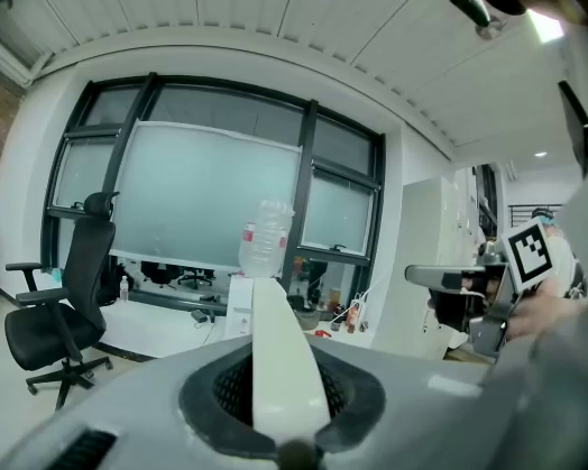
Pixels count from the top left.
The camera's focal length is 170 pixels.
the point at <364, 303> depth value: 149.6 centimetres
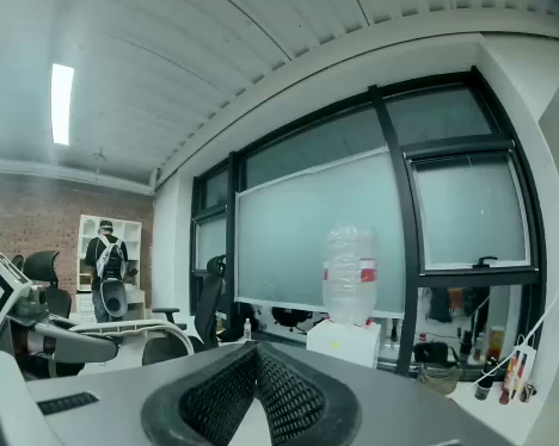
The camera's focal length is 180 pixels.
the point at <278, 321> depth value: 167.8 centimetres
